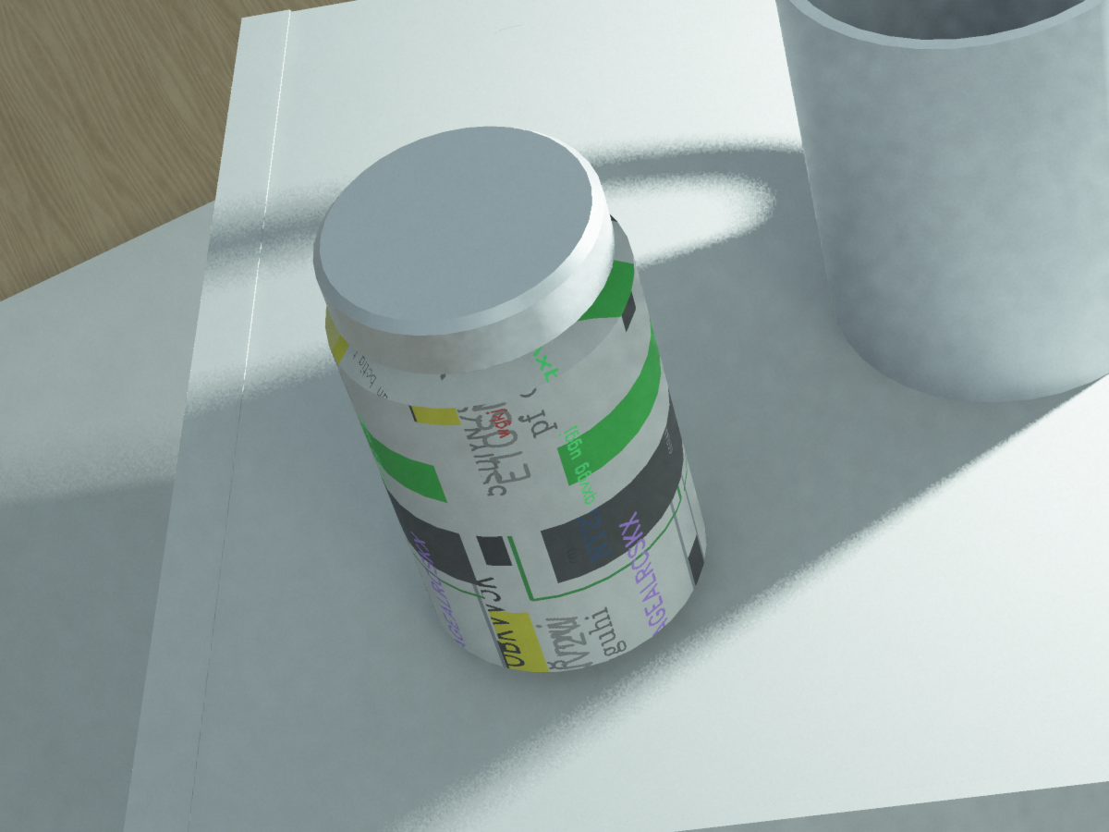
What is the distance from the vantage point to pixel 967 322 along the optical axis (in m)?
0.57

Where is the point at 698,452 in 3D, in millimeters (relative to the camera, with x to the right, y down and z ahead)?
(34, 9, 593)

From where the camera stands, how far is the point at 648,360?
0.51 m

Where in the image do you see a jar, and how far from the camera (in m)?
(513,396), 0.487 m

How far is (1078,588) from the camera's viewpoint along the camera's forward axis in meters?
0.54

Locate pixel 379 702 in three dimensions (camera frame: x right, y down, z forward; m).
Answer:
(-0.040, 0.065, 0.563)

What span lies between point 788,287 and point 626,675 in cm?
12.3

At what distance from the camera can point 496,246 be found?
1.599 feet

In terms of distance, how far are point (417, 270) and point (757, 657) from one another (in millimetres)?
125

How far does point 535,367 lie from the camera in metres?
0.49

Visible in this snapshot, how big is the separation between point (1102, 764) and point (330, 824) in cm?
16.6

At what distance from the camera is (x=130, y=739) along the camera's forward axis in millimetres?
1176

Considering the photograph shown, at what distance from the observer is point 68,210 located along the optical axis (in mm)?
2620

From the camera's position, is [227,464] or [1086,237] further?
[227,464]

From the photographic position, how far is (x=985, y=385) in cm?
58.0

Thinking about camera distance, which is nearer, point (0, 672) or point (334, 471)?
point (334, 471)

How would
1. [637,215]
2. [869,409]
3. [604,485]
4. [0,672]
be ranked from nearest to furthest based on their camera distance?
[604,485] < [869,409] < [637,215] < [0,672]

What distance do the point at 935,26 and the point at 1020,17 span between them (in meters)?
0.02
